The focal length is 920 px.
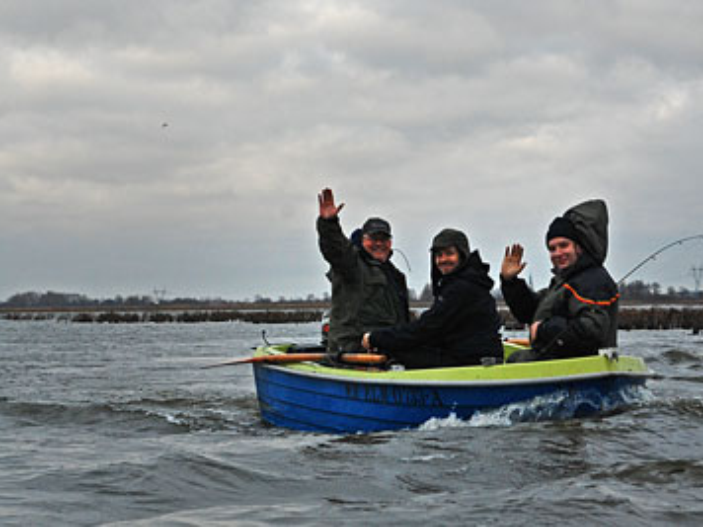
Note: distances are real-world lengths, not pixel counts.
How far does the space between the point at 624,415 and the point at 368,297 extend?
2.84 meters

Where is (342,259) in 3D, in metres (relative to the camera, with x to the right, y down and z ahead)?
(-0.08, -0.04, 9.14)

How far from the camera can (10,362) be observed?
24010 millimetres

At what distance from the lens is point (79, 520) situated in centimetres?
579

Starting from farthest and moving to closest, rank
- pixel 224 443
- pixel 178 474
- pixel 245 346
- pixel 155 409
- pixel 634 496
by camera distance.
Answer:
pixel 245 346, pixel 155 409, pixel 224 443, pixel 178 474, pixel 634 496

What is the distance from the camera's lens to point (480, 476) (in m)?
6.56

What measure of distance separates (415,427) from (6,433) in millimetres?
5059

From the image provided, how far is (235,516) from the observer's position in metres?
5.69

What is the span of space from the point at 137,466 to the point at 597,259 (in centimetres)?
431

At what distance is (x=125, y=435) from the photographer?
1051 centimetres

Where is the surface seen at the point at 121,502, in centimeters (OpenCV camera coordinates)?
(-153, 160, 631)

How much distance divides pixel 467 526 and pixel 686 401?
609 centimetres

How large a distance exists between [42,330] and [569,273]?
44851mm

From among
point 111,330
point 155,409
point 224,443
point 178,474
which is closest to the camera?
point 178,474

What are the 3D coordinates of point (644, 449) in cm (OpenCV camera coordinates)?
(241, 153, 743)

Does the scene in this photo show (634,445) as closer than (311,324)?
Yes

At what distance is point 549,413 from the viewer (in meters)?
8.06

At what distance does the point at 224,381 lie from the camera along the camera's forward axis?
57.7 feet

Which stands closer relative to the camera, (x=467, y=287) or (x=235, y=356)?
(x=467, y=287)

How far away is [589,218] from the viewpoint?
8273 mm

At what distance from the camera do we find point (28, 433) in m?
10.7

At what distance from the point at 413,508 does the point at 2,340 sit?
1368 inches
